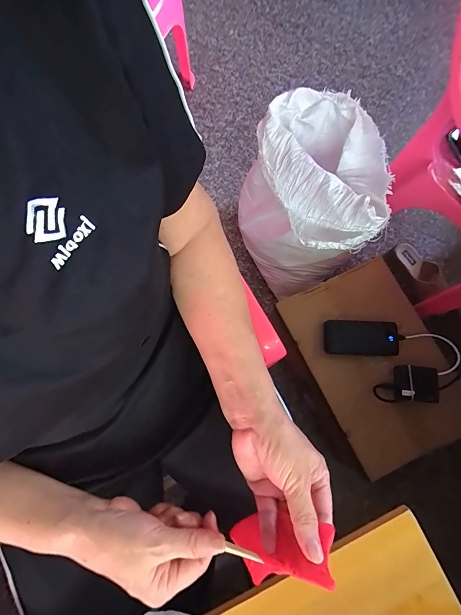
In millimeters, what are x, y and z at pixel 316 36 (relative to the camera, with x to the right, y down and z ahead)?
(312, -984, 1165)

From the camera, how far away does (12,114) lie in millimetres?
139

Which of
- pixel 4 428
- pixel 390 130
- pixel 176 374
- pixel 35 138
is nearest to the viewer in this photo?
pixel 35 138

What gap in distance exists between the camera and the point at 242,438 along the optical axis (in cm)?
29.9

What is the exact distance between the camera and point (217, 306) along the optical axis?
324 mm

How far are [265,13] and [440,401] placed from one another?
4.728ft

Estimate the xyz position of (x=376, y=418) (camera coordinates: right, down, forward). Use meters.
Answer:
(0.302, 0.229, 0.662)

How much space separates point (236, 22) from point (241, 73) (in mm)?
229

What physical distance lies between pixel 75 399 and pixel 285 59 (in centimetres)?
129.9

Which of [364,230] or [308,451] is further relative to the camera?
[364,230]

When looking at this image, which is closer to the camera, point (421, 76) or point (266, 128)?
point (266, 128)

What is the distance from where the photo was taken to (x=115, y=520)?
0.915 ft

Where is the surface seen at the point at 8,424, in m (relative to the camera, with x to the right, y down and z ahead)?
(-0.145, 0.076, 0.209)

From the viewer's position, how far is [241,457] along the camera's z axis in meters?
0.304

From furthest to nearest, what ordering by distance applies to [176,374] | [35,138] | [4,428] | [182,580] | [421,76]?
[421,76] > [176,374] > [182,580] > [4,428] > [35,138]

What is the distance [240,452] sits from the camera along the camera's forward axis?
0.303m

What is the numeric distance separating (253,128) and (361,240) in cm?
64.7

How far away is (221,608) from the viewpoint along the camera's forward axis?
1.085 ft

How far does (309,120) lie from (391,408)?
1.991ft

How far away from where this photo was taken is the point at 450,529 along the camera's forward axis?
0.864m

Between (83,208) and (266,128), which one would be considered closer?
(83,208)

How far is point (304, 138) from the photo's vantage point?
678 mm

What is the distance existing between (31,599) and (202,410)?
0.284 metres
